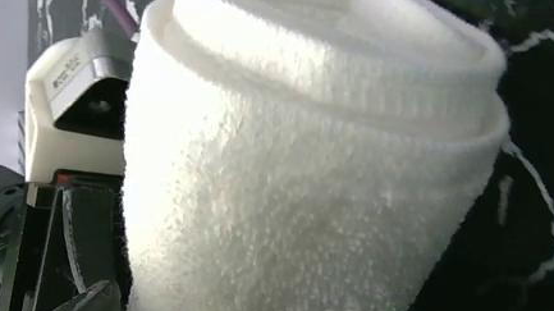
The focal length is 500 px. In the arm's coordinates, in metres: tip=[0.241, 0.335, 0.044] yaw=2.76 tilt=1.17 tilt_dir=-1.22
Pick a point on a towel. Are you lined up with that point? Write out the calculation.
Towel: at (316, 122)
Where the gripper would land if lowered vertically: (331, 280)
Error right in the image ≈ 0.062 m (as if seen from straight overhead; perspective puts the point's pixel left of the landing spot)
Error up in the image ≈ 0.043 m
Image right, in the arm's axes = (cos(yaw), sin(yaw)) = (cos(2.76), sin(2.76)) = (-0.928, 0.372)
Image up, in the arm's axes = (-sin(yaw), cos(yaw)) = (-0.372, -0.928)
Move = error right × image right + error up × image up = 0.062 × (-0.928, 0.372) + 0.043 × (-0.372, -0.928) = (-0.074, -0.017) m
New position = tip + move = (0.241, 0.335) + (-0.074, -0.017) = (0.167, 0.318) m
Distance to move = √((-0.074)² + (-0.017)²) = 0.076 m
Lined up (within 0.02 m)? 0.076 ≥ 0.02, so no
